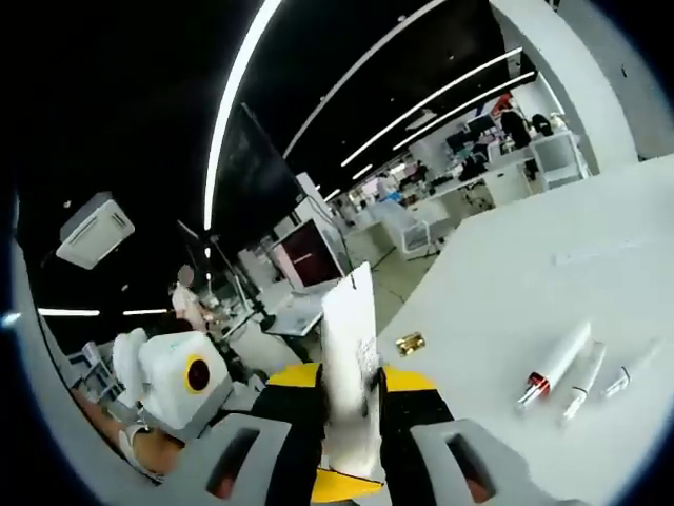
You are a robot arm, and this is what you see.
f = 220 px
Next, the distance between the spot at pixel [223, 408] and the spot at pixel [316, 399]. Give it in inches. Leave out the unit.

4.3

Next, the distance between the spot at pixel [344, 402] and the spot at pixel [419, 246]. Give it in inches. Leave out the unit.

78.4

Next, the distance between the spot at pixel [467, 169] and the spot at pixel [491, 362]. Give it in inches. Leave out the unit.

95.1

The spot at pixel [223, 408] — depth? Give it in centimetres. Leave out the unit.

12.3

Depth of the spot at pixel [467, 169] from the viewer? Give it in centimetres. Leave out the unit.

208.4

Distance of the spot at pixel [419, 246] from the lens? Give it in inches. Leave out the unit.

77.3

